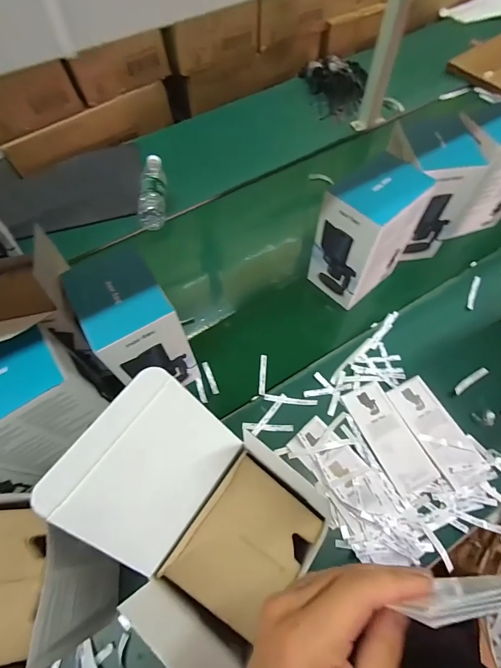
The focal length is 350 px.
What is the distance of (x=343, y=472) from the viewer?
574 millimetres

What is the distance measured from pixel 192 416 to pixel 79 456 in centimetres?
10.3

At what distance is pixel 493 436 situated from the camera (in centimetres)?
60.0

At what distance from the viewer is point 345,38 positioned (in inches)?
51.64

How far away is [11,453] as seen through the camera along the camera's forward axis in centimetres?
46.1

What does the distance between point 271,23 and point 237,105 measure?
0.757 feet

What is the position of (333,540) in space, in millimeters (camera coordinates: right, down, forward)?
(125, 312, 531)

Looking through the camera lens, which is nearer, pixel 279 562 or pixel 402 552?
pixel 279 562

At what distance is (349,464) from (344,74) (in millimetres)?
1078

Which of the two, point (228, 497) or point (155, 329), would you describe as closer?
point (228, 497)

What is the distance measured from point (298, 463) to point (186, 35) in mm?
1121

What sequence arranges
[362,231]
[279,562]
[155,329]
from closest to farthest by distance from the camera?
1. [279,562]
2. [155,329]
3. [362,231]

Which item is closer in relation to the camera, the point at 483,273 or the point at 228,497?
the point at 228,497

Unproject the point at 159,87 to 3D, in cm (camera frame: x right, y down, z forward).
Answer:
(-26.8, -72.0, 103.1)

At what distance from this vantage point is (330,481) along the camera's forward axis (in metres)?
0.566

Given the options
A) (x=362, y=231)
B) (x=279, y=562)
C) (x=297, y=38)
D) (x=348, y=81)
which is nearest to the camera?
(x=279, y=562)

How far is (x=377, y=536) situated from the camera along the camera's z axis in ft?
1.731

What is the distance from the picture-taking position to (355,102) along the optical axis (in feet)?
3.448

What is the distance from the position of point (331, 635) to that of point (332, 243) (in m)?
0.567

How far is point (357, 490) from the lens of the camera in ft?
1.834

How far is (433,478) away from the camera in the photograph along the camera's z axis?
1.864 feet

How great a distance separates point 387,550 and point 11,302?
685 millimetres

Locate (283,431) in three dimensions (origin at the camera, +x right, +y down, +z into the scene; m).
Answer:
(0.056, 0.168, 0.608)
